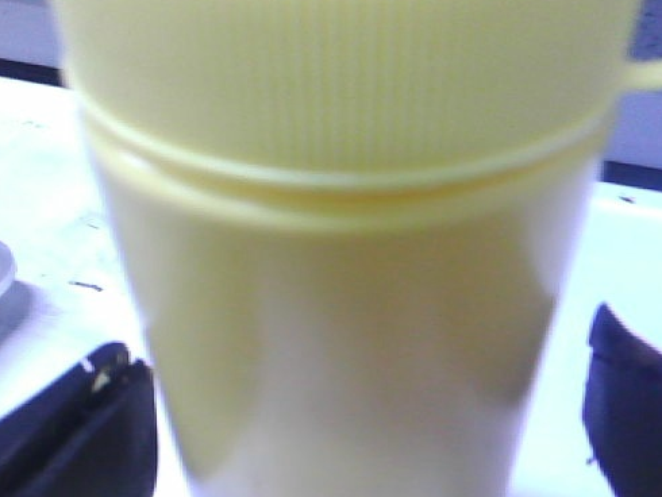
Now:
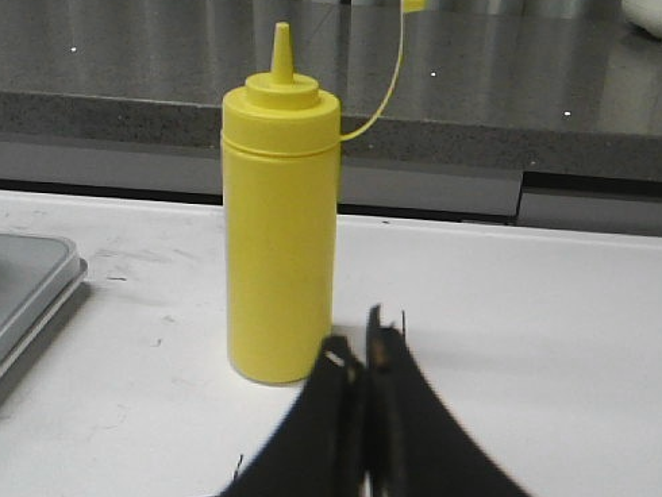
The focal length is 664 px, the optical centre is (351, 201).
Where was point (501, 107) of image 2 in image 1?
out of view
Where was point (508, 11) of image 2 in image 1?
out of view
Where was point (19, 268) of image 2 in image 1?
out of view
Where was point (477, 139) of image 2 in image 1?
out of view
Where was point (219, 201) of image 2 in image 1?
hidden
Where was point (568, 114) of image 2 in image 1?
out of view
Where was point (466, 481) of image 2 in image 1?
on the gripper
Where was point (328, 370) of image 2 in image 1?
on the gripper
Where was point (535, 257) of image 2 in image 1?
out of view
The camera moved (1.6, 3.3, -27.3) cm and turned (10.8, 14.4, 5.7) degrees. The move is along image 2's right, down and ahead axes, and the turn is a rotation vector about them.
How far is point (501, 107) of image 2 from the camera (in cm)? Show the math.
Same point in image 1: out of view, so can't triangulate
Estimated depth ≈ 61.0 cm
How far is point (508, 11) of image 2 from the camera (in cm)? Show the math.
Same point in image 1: out of view, so can't triangulate
Estimated depth ≈ 113.5 cm
